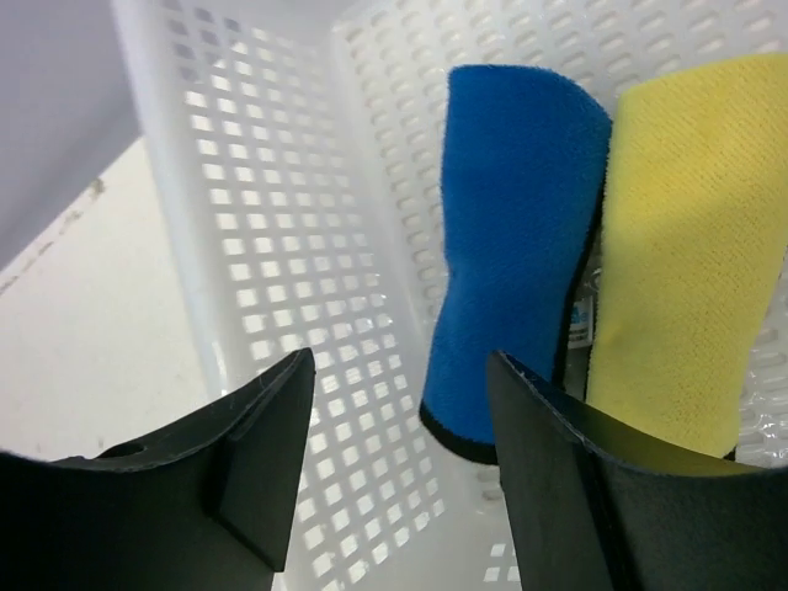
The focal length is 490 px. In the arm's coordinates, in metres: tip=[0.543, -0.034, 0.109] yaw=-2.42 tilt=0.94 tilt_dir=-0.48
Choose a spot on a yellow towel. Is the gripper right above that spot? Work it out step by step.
Yellow towel: pixel (696, 202)
Spot straight below the gripper: (453, 346)
Error right in the picture ≈ 0.083 m
Error up in the picture ≈ 0.050 m
Picture right, in the arm's axes = (cos(yaw), sin(yaw)) = (cos(-2.42), sin(-2.42)) = (-0.751, -0.661)
Picture up, in the arm's axes = (-sin(yaw), cos(yaw)) = (0.661, -0.751)
Move = error right × picture right + error up × picture up = 0.083 × (-0.751, -0.661) + 0.050 × (0.661, -0.751) = (-0.029, -0.092) m
New position = tip + move = (0.543, -0.034) + (-0.029, -0.092) = (0.514, -0.126) m
Distance to move = √((-0.029)² + (-0.092)²) = 0.096 m
Lined up (within 0.02 m)? 0.096 ≥ 0.02, so no
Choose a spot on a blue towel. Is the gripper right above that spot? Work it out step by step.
Blue towel: pixel (526, 132)
Spot straight below the gripper: (453, 346)
Error right in the picture ≈ 0.030 m
Error up in the picture ≈ 0.078 m
Picture right, in the arm's axes = (cos(yaw), sin(yaw)) = (cos(-2.42), sin(-2.42)) = (-0.751, -0.661)
Picture up, in the arm's axes = (-sin(yaw), cos(yaw)) = (0.661, -0.751)
Move = error right × picture right + error up × picture up = 0.030 × (-0.751, -0.661) + 0.078 × (0.661, -0.751) = (0.029, -0.078) m
New position = tip + move = (0.543, -0.034) + (0.029, -0.078) = (0.572, -0.112) m
Distance to move = √(0.029² + (-0.078)²) = 0.083 m
Lined up (within 0.02 m)? 0.083 ≥ 0.02, so no
